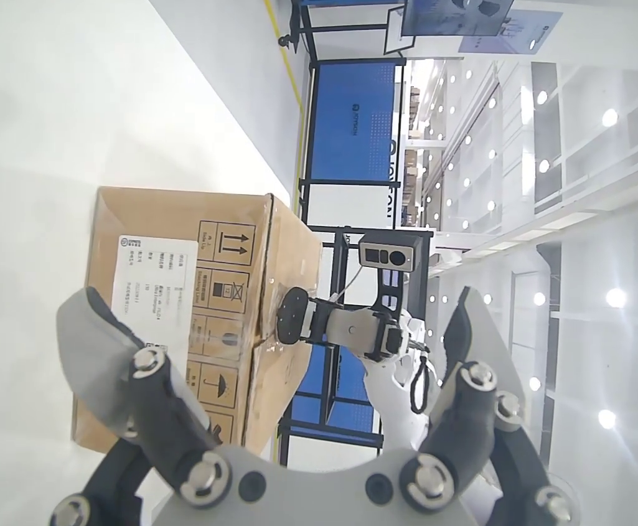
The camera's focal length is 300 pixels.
Q: whats closer to the camera the spot at pixel column 424, row 204 or the spot at pixel column 579, row 375
A: the spot at pixel column 579, row 375
B: the spot at pixel column 424, row 204
A: A
Q: whats closer to the camera the spot at pixel column 619, row 474 or the spot at pixel column 140, row 180
A: the spot at pixel column 619, row 474
B: the spot at pixel column 140, row 180
A: B
Q: how about the spot at pixel column 361, row 84, is it farther than 4.5 ft from the camera
A: No
B: Yes
A: B
Q: Quick sanity check: the spot at pixel column 378, row 111 more than 7 ft out from the camera?
A: No
B: Yes
A: B
Q: Guess how far the spot at pixel column 610, row 354 is from the lens.
A: 12.6 ft
B: 6.4 ft
C: 3.2 ft
A: A
Q: How far apart are the spot at pixel column 140, row 180 and the spot at pixel column 361, row 84 in real space, point to point?
A: 12.2 ft
B: 7.8 ft
A: A
